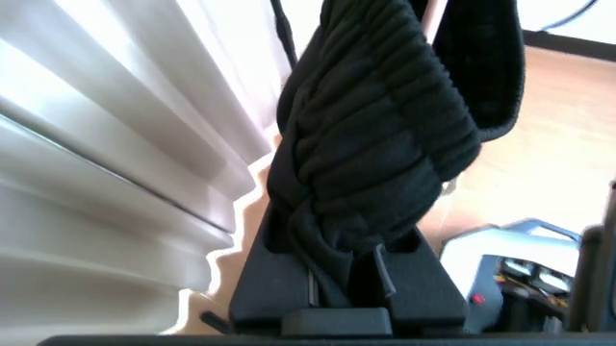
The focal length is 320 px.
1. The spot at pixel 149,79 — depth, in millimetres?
About 705 millimetres
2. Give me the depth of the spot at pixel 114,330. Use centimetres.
About 87.2 centimetres
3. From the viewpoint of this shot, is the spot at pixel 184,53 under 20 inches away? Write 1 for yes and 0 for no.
0
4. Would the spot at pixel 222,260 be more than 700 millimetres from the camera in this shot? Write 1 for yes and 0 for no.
1
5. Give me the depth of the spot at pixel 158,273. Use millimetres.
About 991 millimetres
